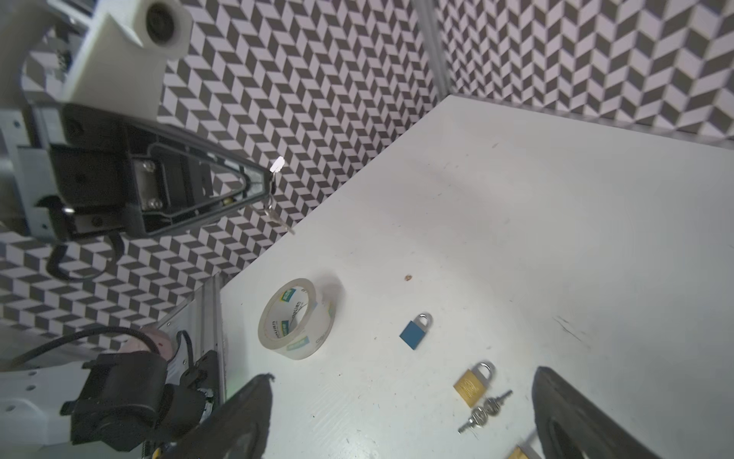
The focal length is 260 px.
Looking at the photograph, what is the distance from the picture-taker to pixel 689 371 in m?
0.208

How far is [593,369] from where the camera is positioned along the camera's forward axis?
235 millimetres

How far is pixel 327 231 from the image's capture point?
53.3 cm

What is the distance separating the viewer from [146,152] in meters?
0.155

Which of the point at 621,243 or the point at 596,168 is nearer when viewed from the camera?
the point at 621,243

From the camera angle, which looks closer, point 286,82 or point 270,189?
point 270,189

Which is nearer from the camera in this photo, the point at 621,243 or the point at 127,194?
the point at 127,194

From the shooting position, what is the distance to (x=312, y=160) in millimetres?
613

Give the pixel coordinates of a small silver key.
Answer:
[276,163]

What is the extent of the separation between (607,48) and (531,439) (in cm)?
47.9

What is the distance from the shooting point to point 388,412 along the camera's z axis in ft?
0.950

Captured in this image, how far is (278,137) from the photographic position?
551mm

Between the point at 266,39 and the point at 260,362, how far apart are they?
1.757ft

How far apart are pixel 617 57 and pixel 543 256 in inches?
11.60

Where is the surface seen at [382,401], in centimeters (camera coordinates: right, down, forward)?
(-1.5, 17.3, 29.8)

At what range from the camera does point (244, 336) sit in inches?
18.11

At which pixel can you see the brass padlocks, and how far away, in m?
(473,383), 0.265 m

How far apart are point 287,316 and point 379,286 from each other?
0.167m

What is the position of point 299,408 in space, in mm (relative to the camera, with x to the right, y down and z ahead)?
(-127, 206, 339)
